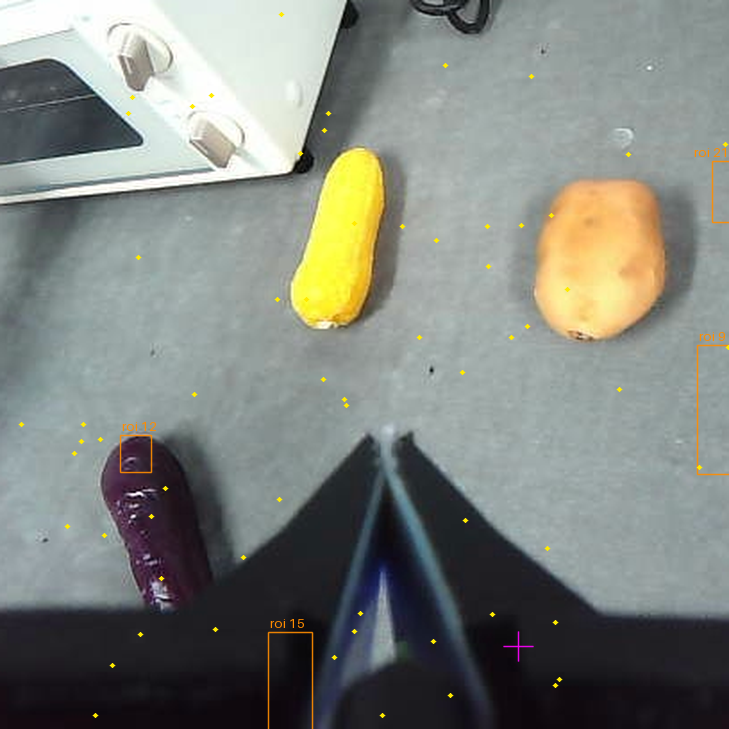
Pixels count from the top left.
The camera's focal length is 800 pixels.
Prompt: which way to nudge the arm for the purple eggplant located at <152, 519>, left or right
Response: left

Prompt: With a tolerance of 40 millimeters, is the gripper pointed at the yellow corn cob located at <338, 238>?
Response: no

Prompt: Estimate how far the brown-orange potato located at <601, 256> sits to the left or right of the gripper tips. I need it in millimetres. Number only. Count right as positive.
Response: 102

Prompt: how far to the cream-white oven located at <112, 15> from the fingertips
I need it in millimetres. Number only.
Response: 390

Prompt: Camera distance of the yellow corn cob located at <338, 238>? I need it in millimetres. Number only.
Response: 491

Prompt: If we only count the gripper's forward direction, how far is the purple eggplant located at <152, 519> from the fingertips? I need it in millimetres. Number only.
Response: 260

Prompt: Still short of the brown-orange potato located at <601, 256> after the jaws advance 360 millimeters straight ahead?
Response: no

